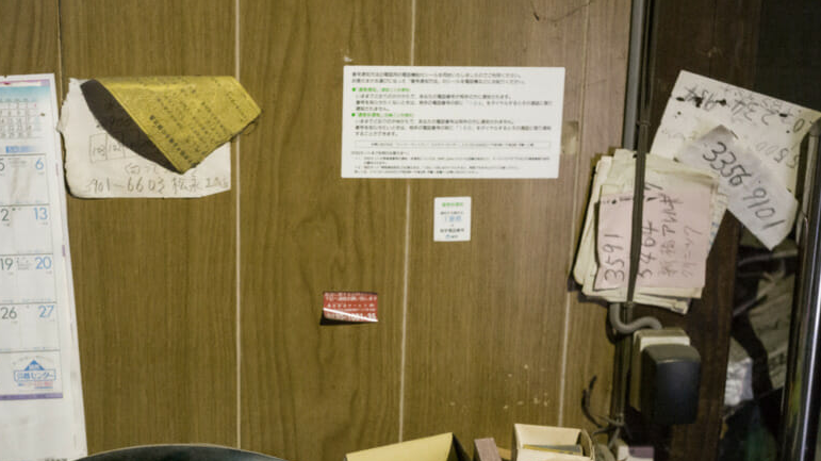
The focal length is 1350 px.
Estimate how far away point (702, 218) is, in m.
1.224
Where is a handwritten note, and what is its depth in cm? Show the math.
Location: (737, 116)
Endpoints: (666, 105), (803, 137)
Size in pixels = √((803 − 666)² + (137 − 105)²) = 141 px
Physical size ≈ 12.7 cm
Distance from the camera = focal length × physical size ÷ size in pixels = 1350 × 12.7 ÷ 141 = 121.6 cm
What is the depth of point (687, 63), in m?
1.200
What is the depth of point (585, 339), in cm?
126.2
